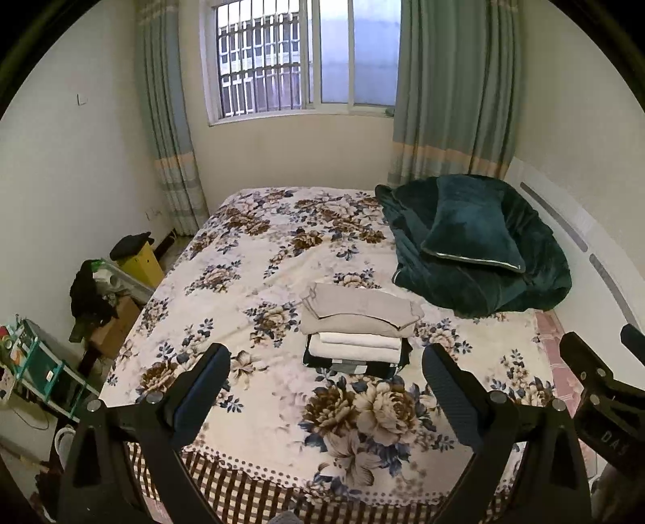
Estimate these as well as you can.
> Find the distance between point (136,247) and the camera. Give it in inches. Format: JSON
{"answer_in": 50.8}
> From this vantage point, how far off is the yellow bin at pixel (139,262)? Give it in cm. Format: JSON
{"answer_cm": 131.7}
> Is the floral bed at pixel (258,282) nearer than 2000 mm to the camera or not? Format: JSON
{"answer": true}
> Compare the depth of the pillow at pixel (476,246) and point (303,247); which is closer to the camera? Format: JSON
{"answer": "pillow at pixel (476,246)"}
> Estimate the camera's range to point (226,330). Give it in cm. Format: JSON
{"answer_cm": 76.6}
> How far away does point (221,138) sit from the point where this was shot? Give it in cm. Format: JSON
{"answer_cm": 156.4}
